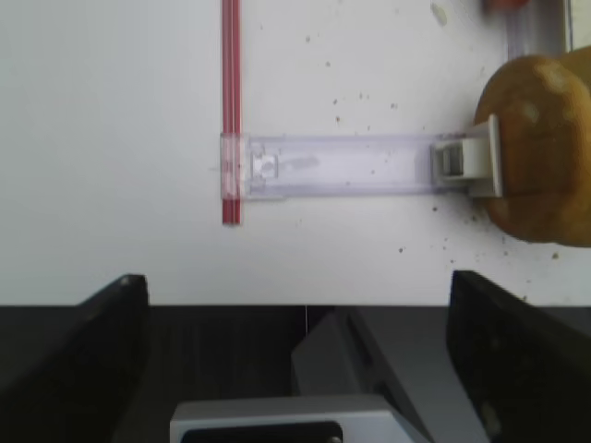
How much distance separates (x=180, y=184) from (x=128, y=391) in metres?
0.17

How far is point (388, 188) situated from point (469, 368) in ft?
0.53

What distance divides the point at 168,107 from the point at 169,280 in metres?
0.10

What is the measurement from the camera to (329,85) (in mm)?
265

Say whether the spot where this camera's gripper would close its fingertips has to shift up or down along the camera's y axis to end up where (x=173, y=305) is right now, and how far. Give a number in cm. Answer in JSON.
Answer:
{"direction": "down", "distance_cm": 3.2}

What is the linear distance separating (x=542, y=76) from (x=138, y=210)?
21.4 centimetres

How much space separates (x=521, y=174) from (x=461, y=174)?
0.03 metres

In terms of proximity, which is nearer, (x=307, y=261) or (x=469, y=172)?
(x=469, y=172)

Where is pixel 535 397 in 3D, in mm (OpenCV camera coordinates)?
(42, 35, 81)

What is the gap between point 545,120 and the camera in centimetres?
18.8

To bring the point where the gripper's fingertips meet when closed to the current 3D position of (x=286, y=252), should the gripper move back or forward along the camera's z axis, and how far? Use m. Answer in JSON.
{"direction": "forward", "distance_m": 0.140}

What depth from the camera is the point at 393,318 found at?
27.6cm

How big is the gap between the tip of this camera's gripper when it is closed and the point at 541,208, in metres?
0.13

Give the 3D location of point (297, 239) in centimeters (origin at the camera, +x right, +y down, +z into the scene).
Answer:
(0.1, 2.3, 26.1)

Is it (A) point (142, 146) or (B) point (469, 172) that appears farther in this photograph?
(A) point (142, 146)

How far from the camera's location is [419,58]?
266 millimetres

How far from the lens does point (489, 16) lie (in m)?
0.27

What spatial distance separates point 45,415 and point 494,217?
21.3cm

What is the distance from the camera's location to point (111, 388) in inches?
3.86

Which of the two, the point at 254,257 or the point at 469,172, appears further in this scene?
the point at 254,257

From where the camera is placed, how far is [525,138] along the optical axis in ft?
0.66

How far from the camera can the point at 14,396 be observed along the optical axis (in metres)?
0.07

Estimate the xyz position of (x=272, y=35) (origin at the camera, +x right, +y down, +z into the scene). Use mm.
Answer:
(-14, -97, 266)

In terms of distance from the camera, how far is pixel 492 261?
0.26 metres

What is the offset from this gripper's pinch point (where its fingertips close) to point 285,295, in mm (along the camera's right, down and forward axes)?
(-7, 27, 140)
